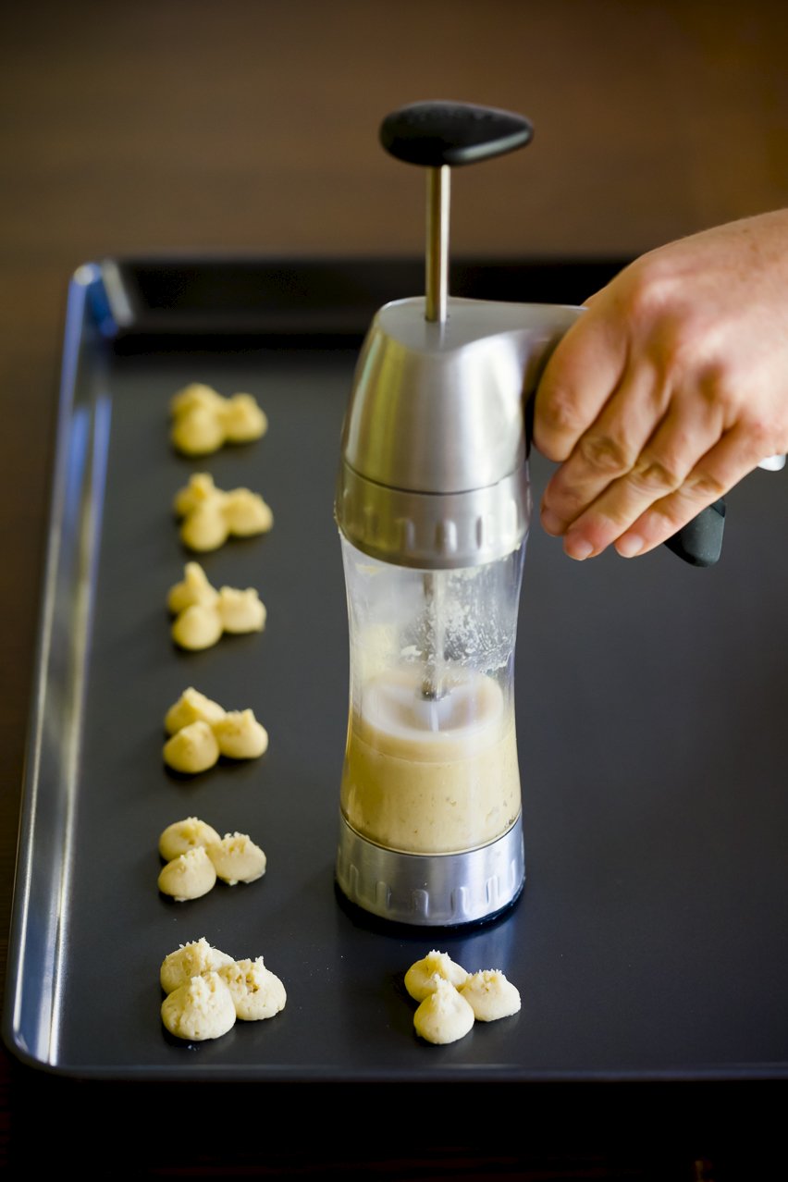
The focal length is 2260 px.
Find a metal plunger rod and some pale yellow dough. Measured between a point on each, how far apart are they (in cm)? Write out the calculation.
Metal plunger rod: pixel (437, 242), depth ≈ 68.0 cm
Pale yellow dough: pixel (214, 990), depth ≈ 74.5 cm
Gap in the image plane ≈ 24.7 cm
Depth gap = 74.5 − 68.0 = 6.5 cm
Straight-line distance = √(gap in the image plane² + depth gap²) = √(24.7² + 6.5²) = 25.5 cm
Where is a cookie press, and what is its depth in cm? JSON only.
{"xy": [435, 569], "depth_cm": 70.4}
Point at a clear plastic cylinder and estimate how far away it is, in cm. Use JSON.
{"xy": [430, 705], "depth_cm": 76.5}
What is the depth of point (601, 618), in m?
0.951
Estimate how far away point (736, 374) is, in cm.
69.9
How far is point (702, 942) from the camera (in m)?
0.786
